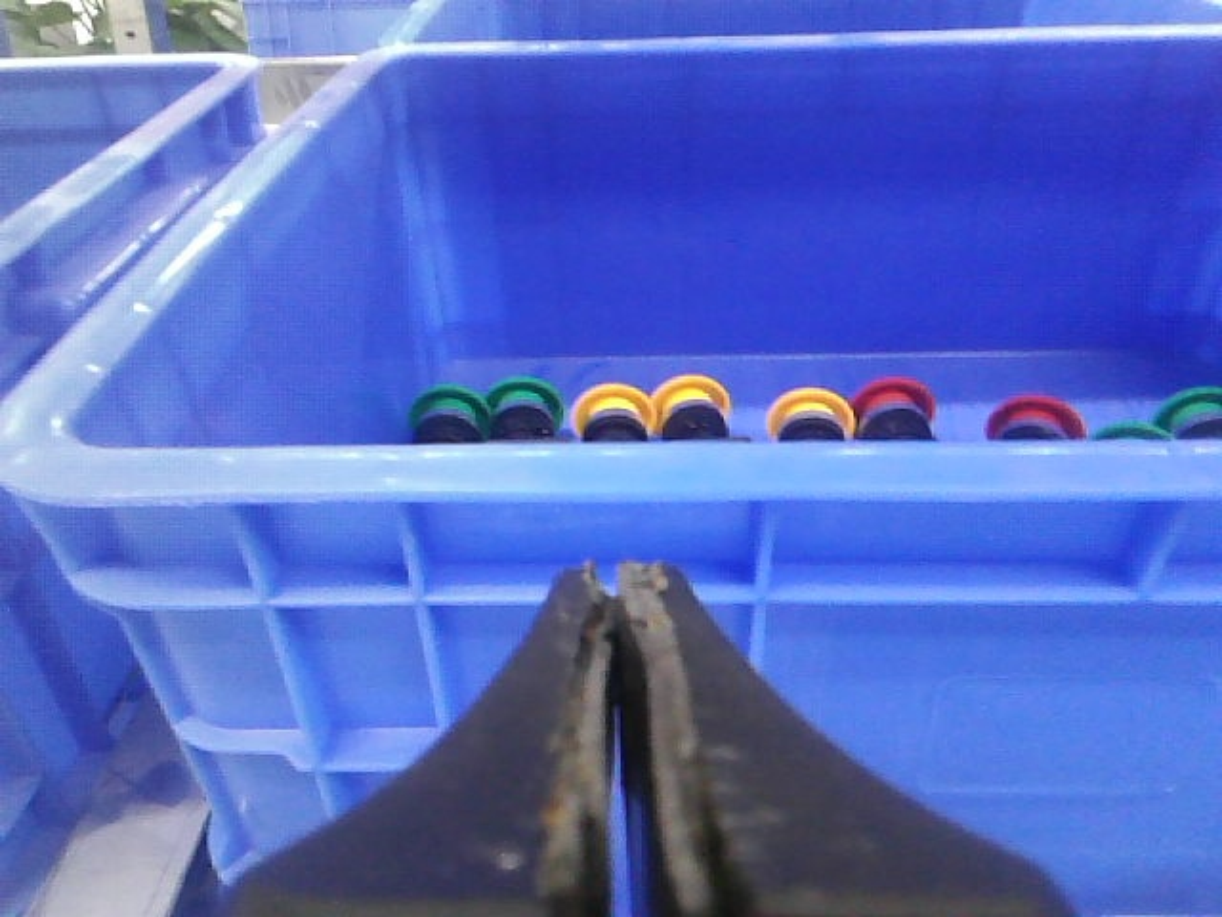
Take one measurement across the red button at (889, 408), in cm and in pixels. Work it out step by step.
Real size ≈ 3.4 cm
Edge pixels: (854, 410), (934, 407)
Apparent size = √((934 - 854)² + (410 - 407)²) = 80 px
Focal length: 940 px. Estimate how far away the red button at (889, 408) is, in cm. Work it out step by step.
Distance from the camera = focal length · real size / apparent size = 940 · 3.4 / 80 = 40.0 cm
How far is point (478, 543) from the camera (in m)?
0.174
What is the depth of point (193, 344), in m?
0.232
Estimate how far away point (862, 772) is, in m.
0.069
